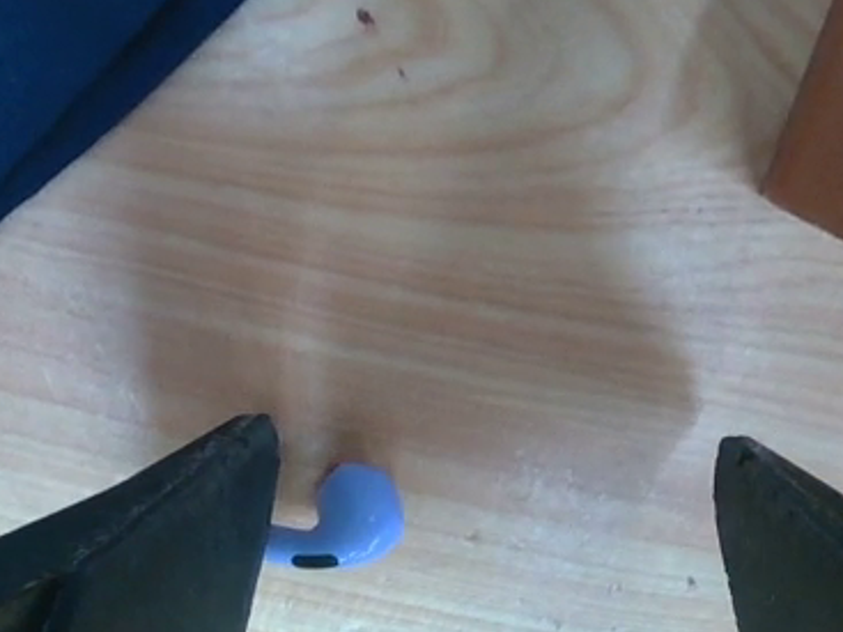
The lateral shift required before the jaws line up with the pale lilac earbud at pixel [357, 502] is 22mm to the left.
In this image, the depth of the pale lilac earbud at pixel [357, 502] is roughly 149mm.
